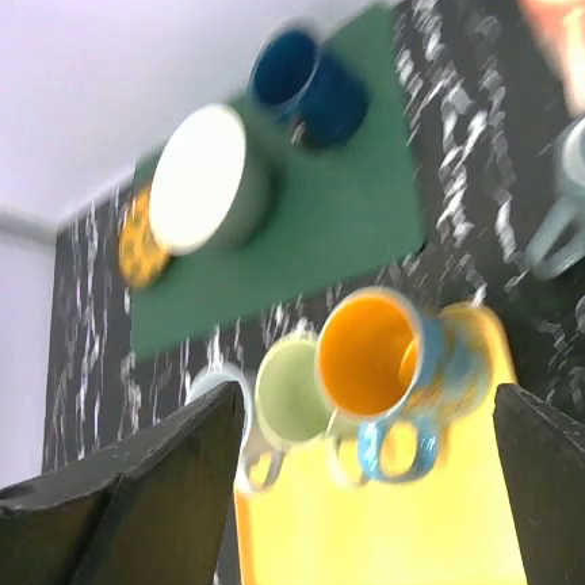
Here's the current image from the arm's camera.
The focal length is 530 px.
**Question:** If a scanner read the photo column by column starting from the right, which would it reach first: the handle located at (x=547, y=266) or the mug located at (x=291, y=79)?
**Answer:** the handle

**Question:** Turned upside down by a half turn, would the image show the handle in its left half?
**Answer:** yes

